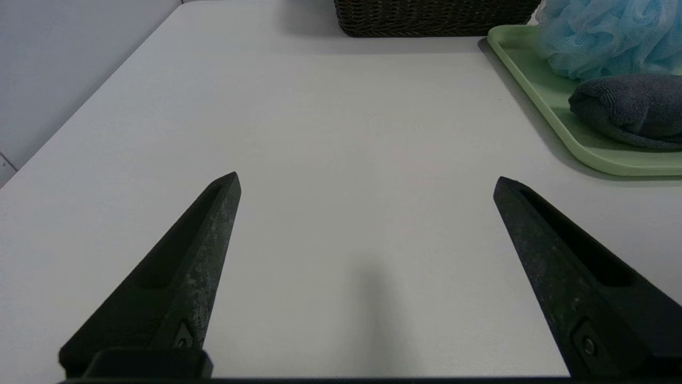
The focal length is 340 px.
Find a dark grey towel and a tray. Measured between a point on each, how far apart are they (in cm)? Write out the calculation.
Dark grey towel: pixel (628, 104), depth ≈ 23.5 cm
Tray: pixel (614, 158), depth ≈ 25.5 cm
Difference in the image plane ≈ 3.5 cm
Depth difference = 25.5 - 23.5 = 2.0 cm
Straight-line distance = √(difference in the image plane² + depth difference²) = √(3.5² + 2.0²) = 4.0 cm
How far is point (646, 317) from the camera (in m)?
0.07
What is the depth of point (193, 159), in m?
0.27
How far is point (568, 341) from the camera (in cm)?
8.4
